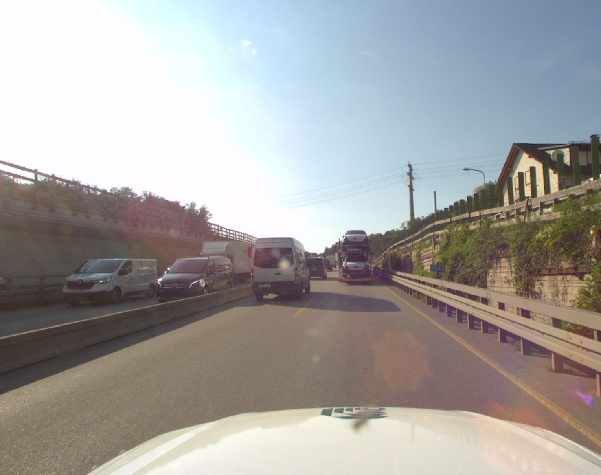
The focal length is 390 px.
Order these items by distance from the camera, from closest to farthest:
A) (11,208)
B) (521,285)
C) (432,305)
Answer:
(521,285) < (432,305) < (11,208)

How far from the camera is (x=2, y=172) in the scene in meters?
19.1

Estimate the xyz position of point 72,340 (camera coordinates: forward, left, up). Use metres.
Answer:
(7.59, 4.03, -1.85)

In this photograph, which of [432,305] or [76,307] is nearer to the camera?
[432,305]

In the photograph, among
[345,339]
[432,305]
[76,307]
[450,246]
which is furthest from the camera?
[76,307]

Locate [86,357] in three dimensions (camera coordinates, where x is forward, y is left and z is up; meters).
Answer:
(7.06, 3.54, -2.02)

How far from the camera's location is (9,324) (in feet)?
38.5

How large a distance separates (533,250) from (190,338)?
298 inches

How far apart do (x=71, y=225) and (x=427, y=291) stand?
19770 mm

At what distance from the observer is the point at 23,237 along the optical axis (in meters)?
21.4

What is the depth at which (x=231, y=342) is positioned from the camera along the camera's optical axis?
7735 millimetres

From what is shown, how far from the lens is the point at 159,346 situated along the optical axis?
7663mm

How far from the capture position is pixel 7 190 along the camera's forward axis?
19.5m

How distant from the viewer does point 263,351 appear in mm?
6847

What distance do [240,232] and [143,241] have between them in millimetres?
25590

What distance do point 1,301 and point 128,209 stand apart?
13863 millimetres

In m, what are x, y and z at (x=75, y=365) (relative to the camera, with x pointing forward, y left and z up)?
(6.45, 3.39, -1.96)

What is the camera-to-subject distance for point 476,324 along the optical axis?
8.66m

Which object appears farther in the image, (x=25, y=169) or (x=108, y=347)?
(x=25, y=169)

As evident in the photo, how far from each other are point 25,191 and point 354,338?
18969mm

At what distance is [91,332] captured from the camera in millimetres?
8108

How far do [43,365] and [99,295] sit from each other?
10979mm

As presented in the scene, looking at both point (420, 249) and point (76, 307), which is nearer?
point (76, 307)
